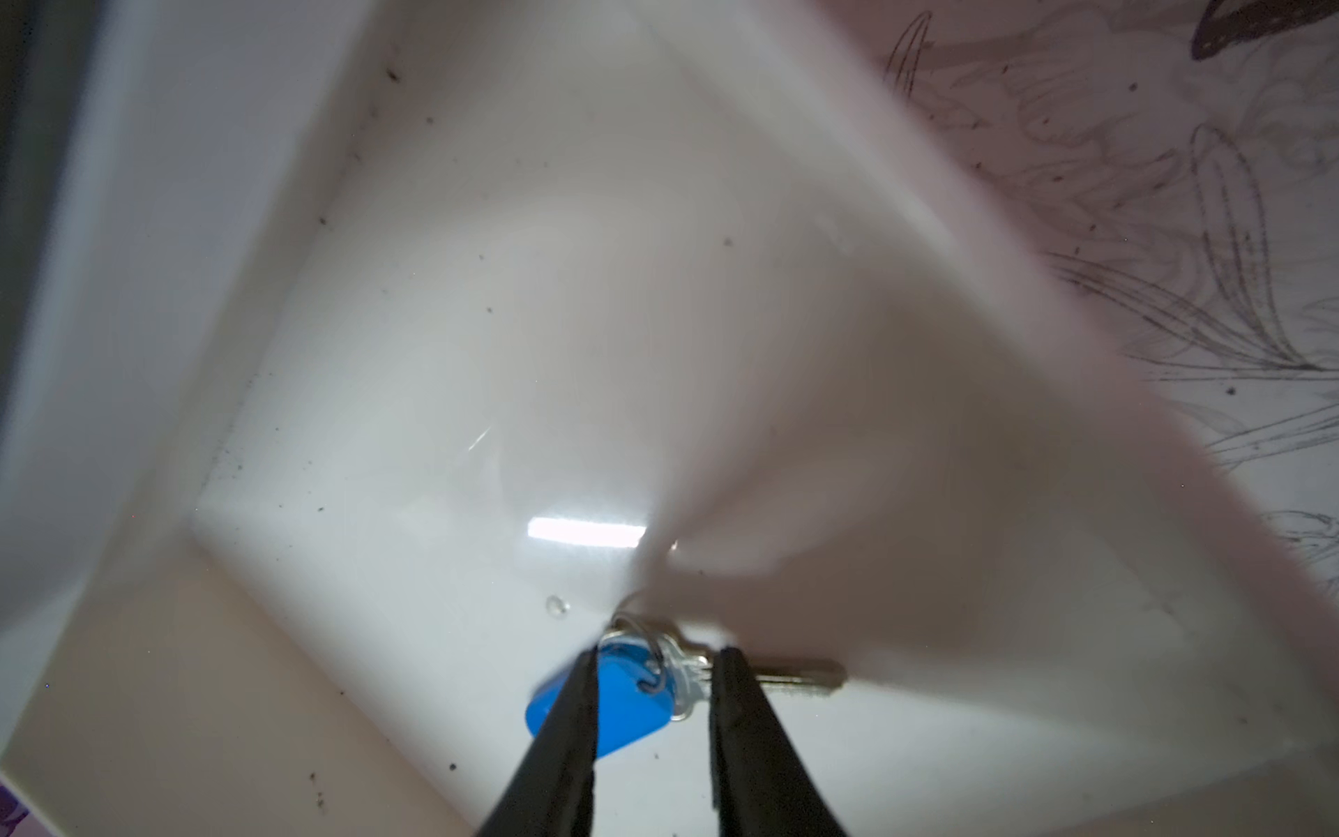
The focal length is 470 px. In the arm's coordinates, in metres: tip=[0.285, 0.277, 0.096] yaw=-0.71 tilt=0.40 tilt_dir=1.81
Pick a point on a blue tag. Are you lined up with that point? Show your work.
Blue tag: pixel (623, 699)
Going straight down, the gripper lands at: (677, 643)
Offset right in the image ≈ -0.012 m
Offset up in the image ≈ -0.014 m
Image right, in the arm's axes = (cos(yaw), sin(yaw)) = (cos(-0.71), sin(-0.71)) = (0.758, -0.652)
Image up, in the arm's axes = (-sin(yaw), cos(yaw)) = (0.652, 0.758)
Move = offset right * image right + offset up * image up = -0.012 * (0.758, -0.652) + (-0.014) * (0.652, 0.758) = (-0.018, -0.003) m
New position = tip + move = (0.285, 0.277) + (-0.018, -0.003) = (0.267, 0.274) m
Length of the move = sqrt((-0.018)^2 + (-0.003)^2) = 0.018 m
Lined up (within 0.02 m)? 0.018 < 0.02, so yes
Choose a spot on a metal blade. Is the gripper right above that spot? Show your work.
Metal blade: pixel (798, 677)
Going straight down, the gripper lands at: (677, 643)
Offset right in the image ≈ 0.026 m
Offset up in the image ≈ -0.003 m
Image right, in the arm's axes = (cos(yaw), sin(yaw)) = (cos(-0.71), sin(-0.71)) = (0.758, -0.652)
Image up, in the arm's axes = (-sin(yaw), cos(yaw)) = (0.652, 0.758)
Move = offset right * image right + offset up * image up = 0.026 * (0.758, -0.652) + (-0.003) * (0.652, 0.758) = (0.018, -0.019) m
New position = tip + move = (0.285, 0.277) + (0.018, -0.019) = (0.303, 0.258) m
Length of the move = sqrt(0.018^2 + (-0.019)^2) = 0.026 m
Lined up (within 0.02 m)? 0.026 >= 0.02, so no
